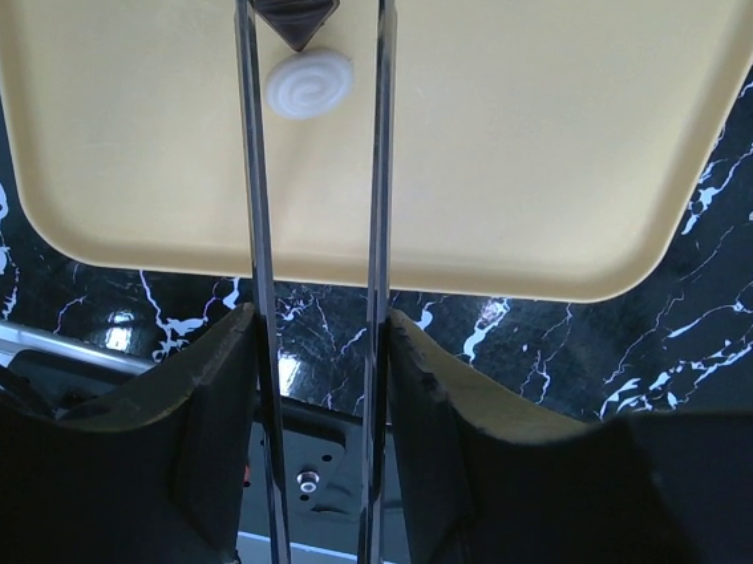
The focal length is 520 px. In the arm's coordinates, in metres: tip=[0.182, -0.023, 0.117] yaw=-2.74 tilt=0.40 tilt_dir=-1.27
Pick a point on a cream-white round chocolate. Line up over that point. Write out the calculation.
Cream-white round chocolate: pixel (311, 80)
Spot straight below the gripper: (316, 189)
Gap right in the picture ≈ -0.002 m
Gap up in the picture ≈ 0.051 m
Picture right, in the arm's axes = (cos(yaw), sin(yaw)) = (cos(-2.74), sin(-2.74)) = (-0.920, -0.391)
Picture up, in the arm's axes = (-sin(yaw), cos(yaw)) = (0.391, -0.920)
Move = gap right × picture right + gap up × picture up = -0.002 × (-0.920, -0.391) + 0.051 × (0.391, -0.920) = (0.022, -0.046) m
Target = tip + move = (0.182, -0.023) + (0.022, -0.046) = (0.204, -0.069) m
Length of the move = √(0.022² + (-0.046)²) = 0.051 m
Lined up to begin with (within 0.02 m)? 0.051 ≥ 0.02, so no
